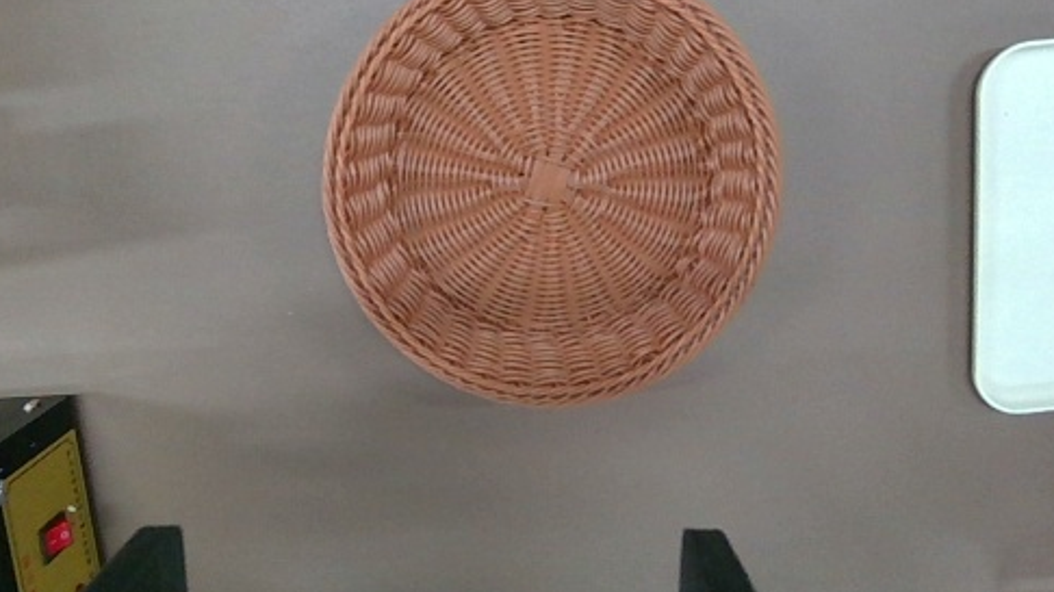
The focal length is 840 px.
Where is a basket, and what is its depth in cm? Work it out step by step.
Location: (551, 168)
Endpoints: (324, 176), (779, 176)
Apparent size = 779 - 324 = 455 px
Physical size ≈ 29.0 cm
Depth = focal length * physical size / apparent size = 840 * 29.0 / 455 = 53.5 cm
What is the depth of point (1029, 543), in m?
0.644
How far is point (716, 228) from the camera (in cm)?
56.7
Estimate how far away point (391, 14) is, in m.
0.574
